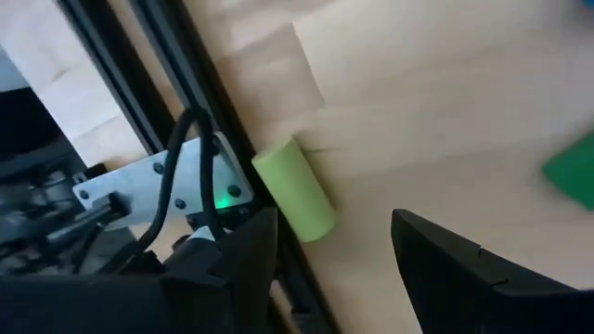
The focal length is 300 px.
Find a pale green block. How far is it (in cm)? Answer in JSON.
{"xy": [281, 165], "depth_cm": 17.4}
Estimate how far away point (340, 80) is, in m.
0.161
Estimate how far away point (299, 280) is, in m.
0.230
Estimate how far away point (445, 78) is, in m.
0.142
